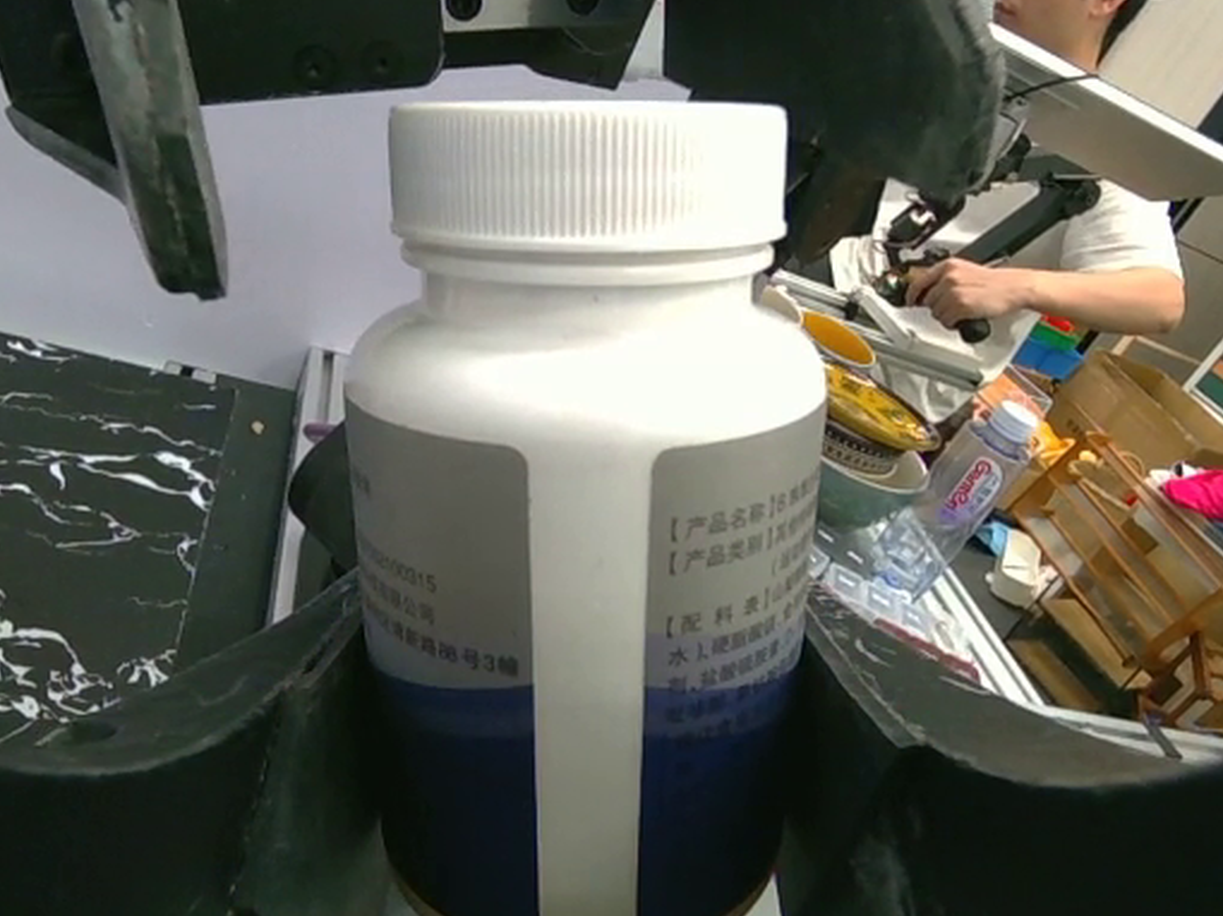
Question: The white ribbed cap at (490, 176) width (centimeters)?
Answer: 1.1 cm.

Question: What is the longest dimension of the white ribbed cap at (490, 176) (centimeters)?
Answer: 3.5 cm.

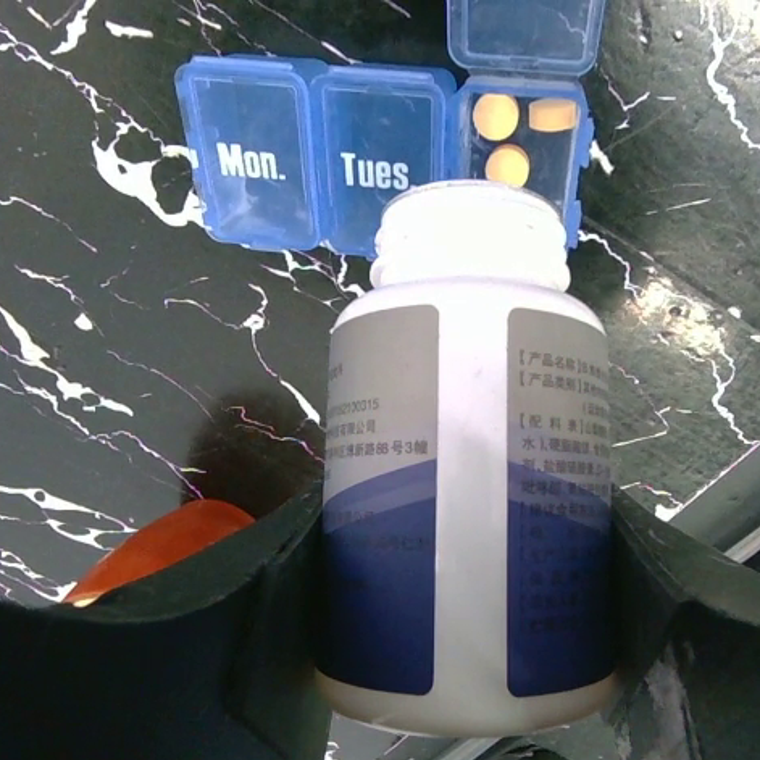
Question: The white bottle at (467, 492) width (centimeters)?
Answer: 4.6 cm.

Question: What is the longest dimension of the white bottle at (467, 492) (centimeters)?
Answer: 8.3 cm.

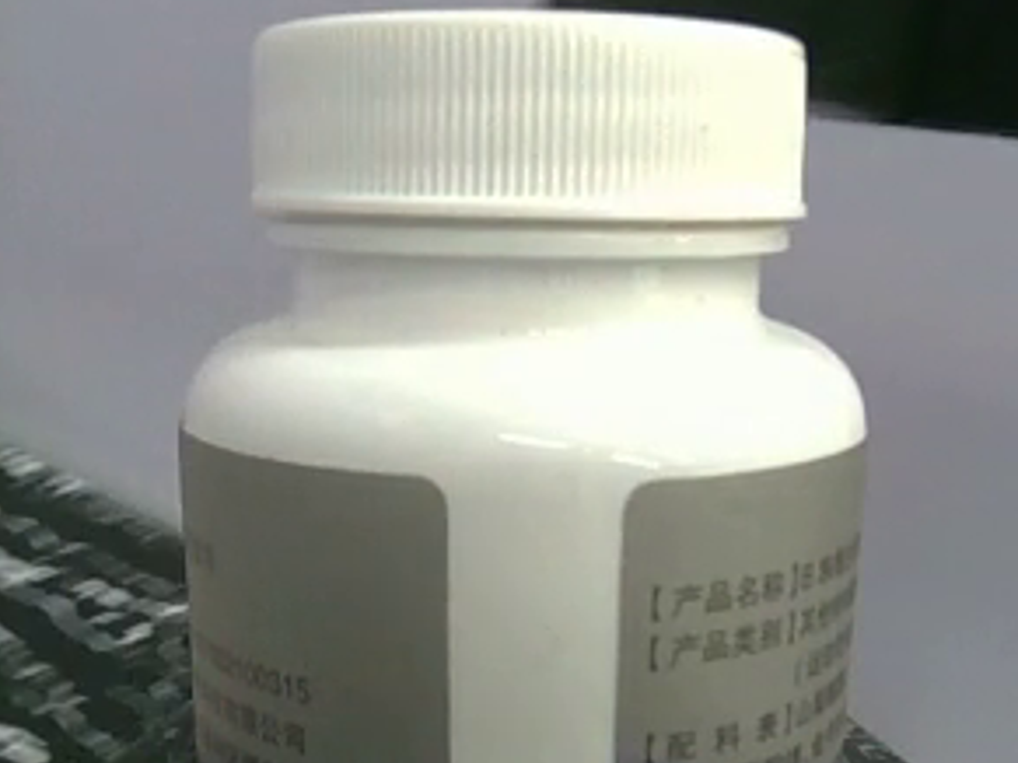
Question: The white cap at (585, 117) width (centimeters)?
Answer: 1.2 cm.

Question: What is the longest dimension of the white cap at (585, 117) (centimeters)?
Answer: 3.6 cm.

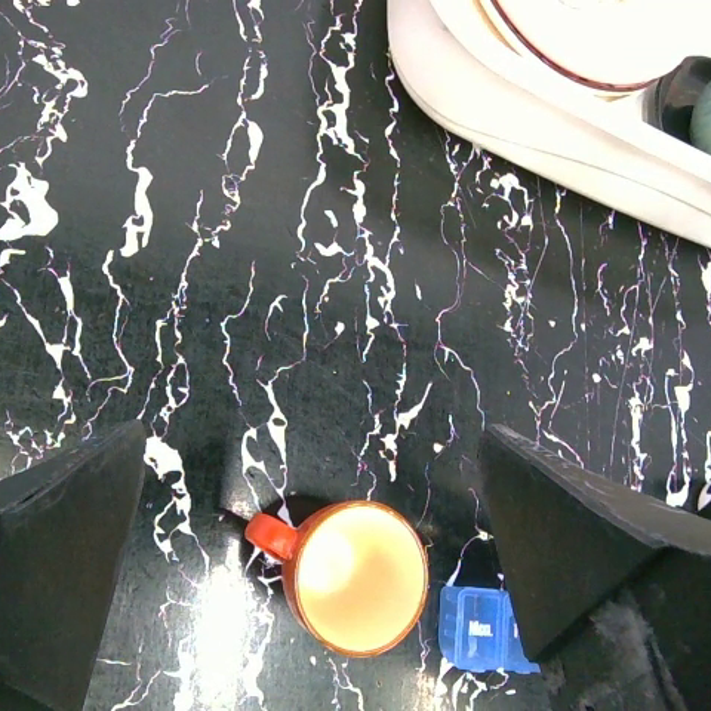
Question: The round orange cup at (353, 562) width (centimeters)?
Answer: 6.3 cm.

